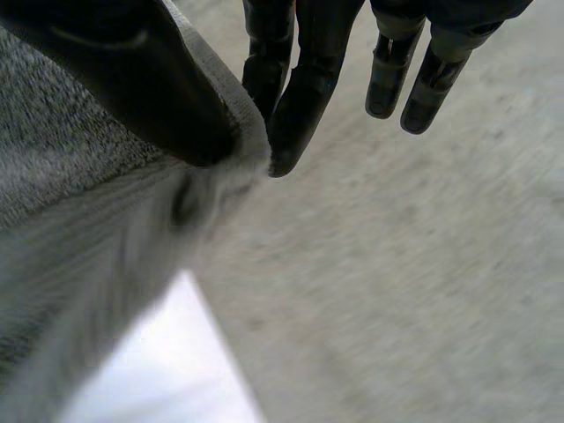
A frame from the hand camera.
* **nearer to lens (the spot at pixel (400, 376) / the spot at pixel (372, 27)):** The spot at pixel (400, 376).
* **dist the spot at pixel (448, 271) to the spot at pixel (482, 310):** 6.9 centimeters.
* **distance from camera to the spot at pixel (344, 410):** 53.6 centimeters.
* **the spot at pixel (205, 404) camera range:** 50.6 centimeters.
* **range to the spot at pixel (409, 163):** 58.0 centimeters.
